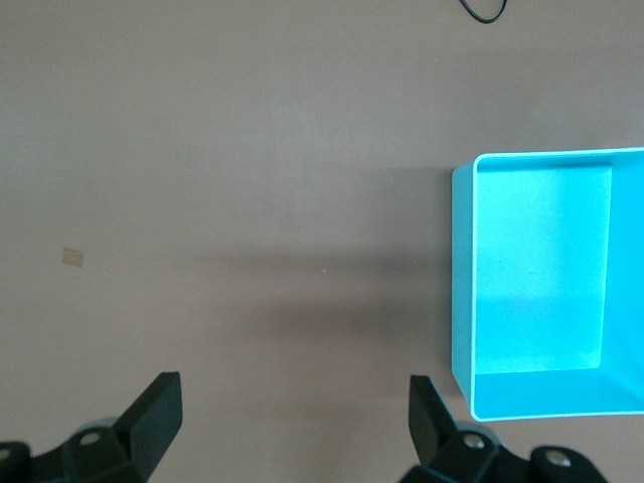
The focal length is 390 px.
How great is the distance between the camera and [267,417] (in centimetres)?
57.4

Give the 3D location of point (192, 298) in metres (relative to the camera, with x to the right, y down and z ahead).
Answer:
(-0.186, 0.078, 0.550)

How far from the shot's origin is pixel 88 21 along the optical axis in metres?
0.500

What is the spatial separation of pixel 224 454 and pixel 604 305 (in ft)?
1.962

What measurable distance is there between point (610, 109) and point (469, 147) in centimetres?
19.6

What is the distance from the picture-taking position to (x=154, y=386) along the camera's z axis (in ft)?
0.445

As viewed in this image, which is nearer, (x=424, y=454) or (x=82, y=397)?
(x=424, y=454)

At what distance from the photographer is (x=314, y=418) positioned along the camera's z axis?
22.62 inches

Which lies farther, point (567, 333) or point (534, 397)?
point (567, 333)

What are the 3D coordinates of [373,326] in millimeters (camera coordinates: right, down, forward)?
(70, 119, 557)

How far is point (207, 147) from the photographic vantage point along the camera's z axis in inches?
20.56

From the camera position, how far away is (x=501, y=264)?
54.5 cm

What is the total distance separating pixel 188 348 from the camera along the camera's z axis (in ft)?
1.835

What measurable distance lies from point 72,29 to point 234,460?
0.640m

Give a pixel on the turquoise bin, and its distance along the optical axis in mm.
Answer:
(461,282), 499 mm

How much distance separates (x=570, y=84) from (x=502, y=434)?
0.507 meters

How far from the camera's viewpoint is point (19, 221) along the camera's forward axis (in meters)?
0.534

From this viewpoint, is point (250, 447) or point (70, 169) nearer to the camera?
point (70, 169)
